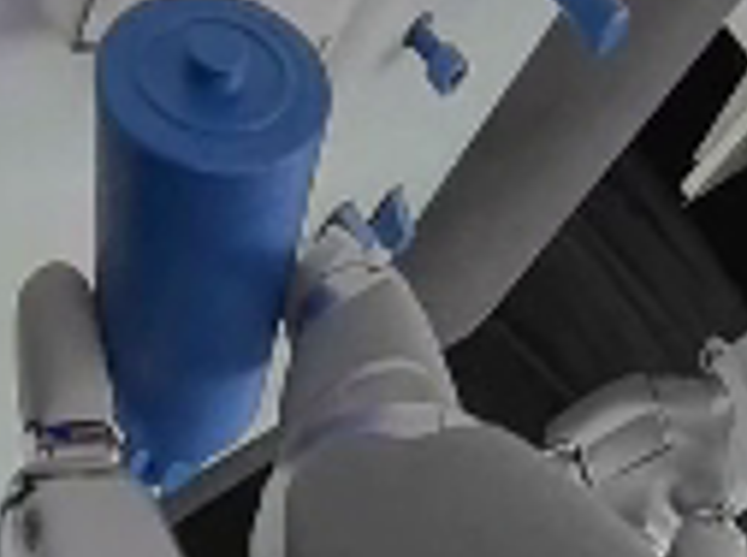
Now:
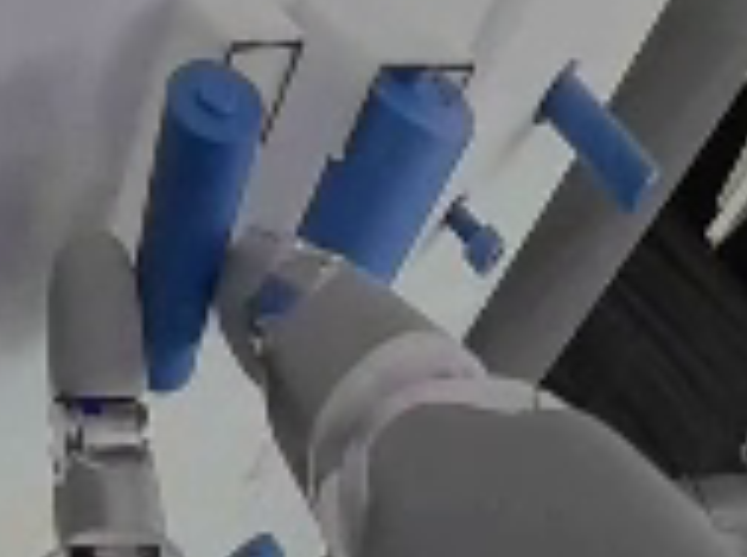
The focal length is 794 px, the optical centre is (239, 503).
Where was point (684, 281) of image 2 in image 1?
[653, 232]
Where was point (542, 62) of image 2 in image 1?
out of view
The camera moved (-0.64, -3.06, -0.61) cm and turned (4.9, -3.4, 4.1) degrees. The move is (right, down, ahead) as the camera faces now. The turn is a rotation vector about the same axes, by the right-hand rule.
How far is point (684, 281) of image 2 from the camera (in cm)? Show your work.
Same point in image 1: (653, 232)
Lens distortion: too large to triangulate
Depth ≈ 184.9 cm
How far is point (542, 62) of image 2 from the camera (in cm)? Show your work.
Same point in image 1: out of view, so can't triangulate
Depth ≈ 23.0 cm
